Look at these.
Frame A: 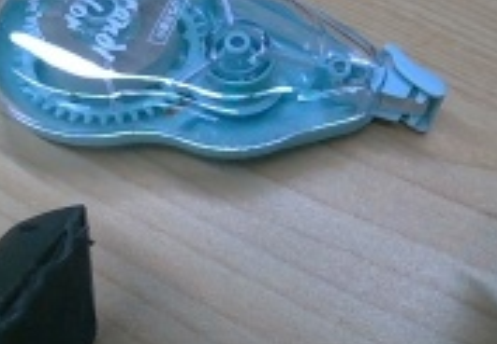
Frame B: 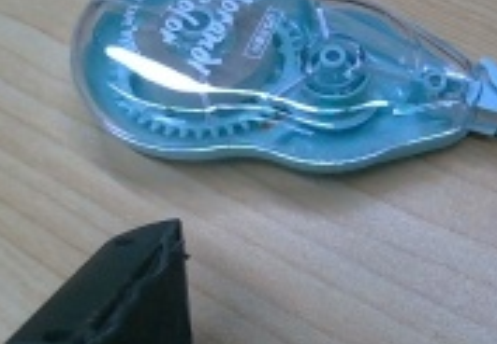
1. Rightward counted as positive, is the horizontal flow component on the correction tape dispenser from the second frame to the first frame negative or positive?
Negative.
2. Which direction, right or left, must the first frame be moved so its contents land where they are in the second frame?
Right.
